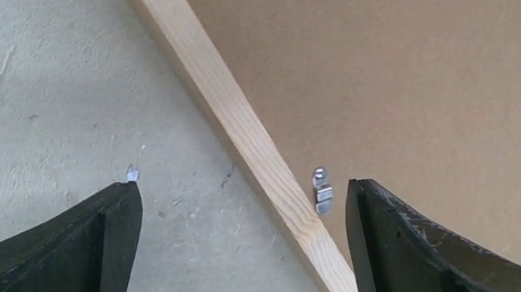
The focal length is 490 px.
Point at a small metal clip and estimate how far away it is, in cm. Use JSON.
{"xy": [321, 177], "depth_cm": 22.9}
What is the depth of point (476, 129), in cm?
27.3
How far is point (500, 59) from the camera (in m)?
0.271
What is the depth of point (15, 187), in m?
0.177
